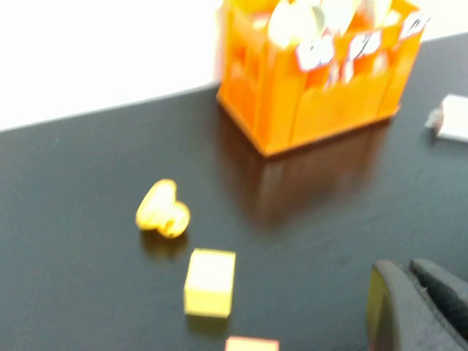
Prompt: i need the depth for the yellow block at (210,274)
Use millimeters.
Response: 368 mm.

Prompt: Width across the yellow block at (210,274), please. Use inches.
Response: 1.5 in.

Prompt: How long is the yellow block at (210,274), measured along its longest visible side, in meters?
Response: 0.055 m.

